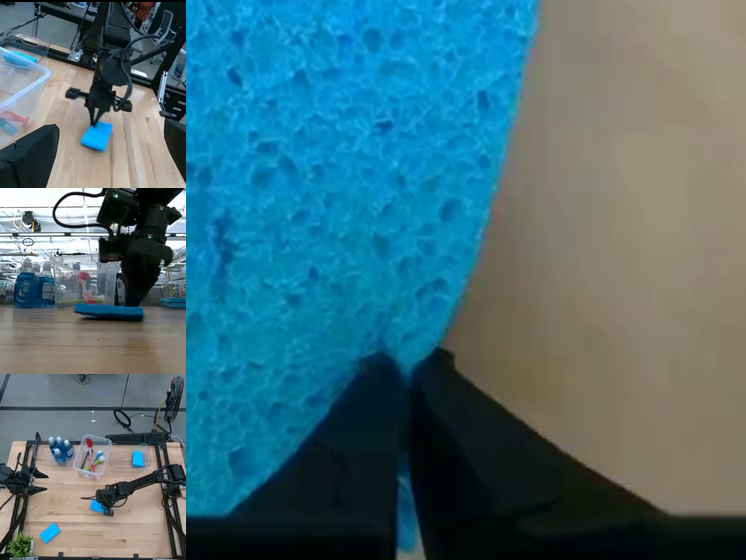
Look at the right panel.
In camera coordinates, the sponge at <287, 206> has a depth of 4 in.
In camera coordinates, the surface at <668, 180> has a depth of 4 in.
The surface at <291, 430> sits 4 in from the camera.
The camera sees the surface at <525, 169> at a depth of 4 in.
